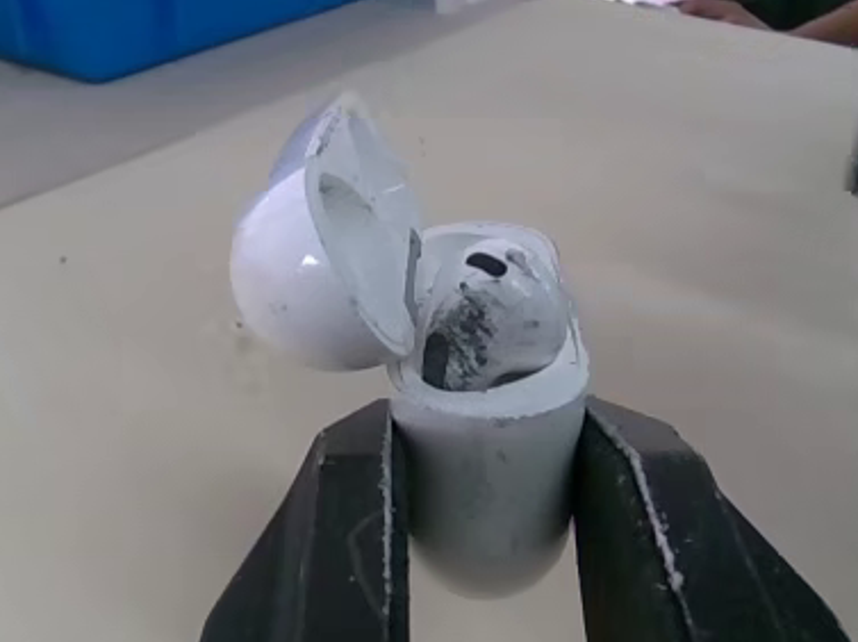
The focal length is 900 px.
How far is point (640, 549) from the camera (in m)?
0.070
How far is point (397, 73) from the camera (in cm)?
44.7
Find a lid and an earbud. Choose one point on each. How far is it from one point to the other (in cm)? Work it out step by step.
Lid: at (356, 190), depth ≈ 9.2 cm
Earbud: at (497, 310), depth ≈ 8.5 cm
Gap across the image ≈ 1.9 cm
Depth gap = 9.2 - 8.5 = 0.7 cm
Straight-line distance = √(gap across the image² + depth gap²) = √(1.9² + 0.7²) = 2.0 cm
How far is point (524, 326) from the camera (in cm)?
8.6
